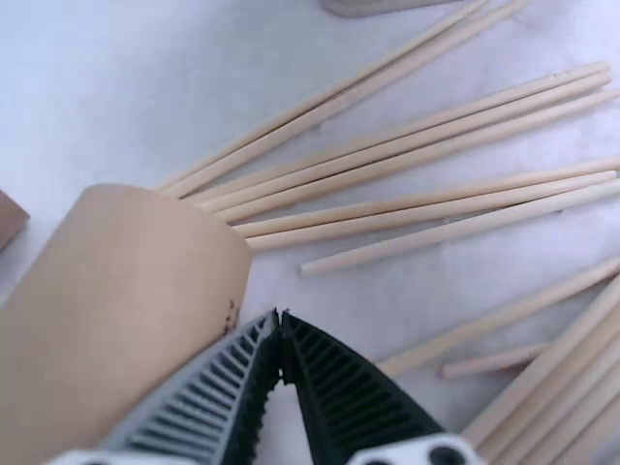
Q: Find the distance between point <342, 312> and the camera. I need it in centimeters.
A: approx. 16.4 centimeters
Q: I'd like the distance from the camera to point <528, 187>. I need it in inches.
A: approx. 6.8 inches
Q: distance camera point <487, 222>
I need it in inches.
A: approx. 6.6 inches
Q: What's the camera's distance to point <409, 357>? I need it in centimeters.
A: approx. 15.6 centimeters
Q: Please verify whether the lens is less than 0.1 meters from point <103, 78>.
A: no
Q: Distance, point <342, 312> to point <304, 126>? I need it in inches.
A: approx. 3.3 inches
